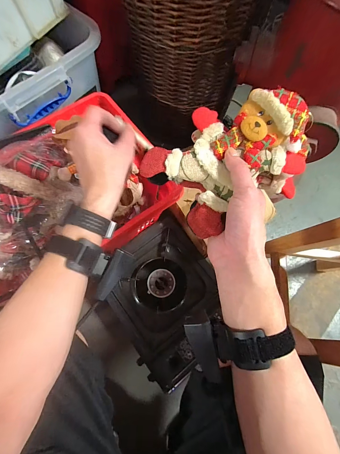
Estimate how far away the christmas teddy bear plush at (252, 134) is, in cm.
26.2
